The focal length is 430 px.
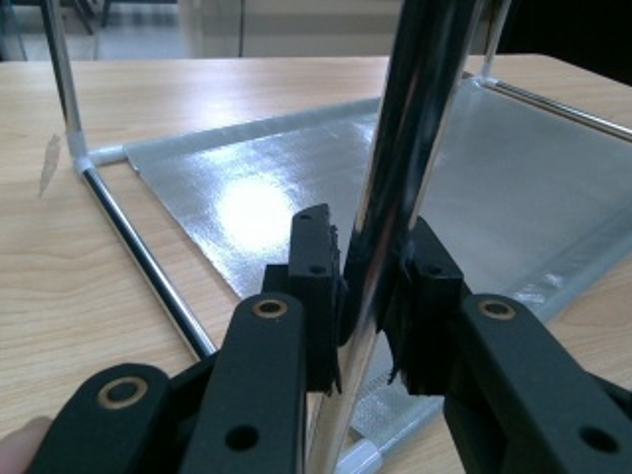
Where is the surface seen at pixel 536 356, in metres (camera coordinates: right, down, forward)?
(0.032, 0.017, 0.063)

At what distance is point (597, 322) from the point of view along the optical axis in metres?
0.22

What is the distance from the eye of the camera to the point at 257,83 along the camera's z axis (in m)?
0.47

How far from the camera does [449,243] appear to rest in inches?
10.46

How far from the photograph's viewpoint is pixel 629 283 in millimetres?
252

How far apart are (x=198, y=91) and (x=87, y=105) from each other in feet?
0.34

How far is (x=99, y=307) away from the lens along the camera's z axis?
199mm

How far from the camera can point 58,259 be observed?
221 mm

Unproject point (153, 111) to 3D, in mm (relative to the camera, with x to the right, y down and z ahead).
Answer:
(-146, -112, 382)

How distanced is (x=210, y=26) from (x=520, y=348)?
5.466ft

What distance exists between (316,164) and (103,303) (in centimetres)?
18.7

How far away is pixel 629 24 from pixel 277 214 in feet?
4.51

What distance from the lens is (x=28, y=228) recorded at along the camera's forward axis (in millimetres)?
239

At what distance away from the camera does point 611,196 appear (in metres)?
0.34

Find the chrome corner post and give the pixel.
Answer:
(394,186)

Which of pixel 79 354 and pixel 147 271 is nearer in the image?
pixel 79 354

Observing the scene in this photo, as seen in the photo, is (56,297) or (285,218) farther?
(285,218)

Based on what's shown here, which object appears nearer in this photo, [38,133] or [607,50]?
[38,133]
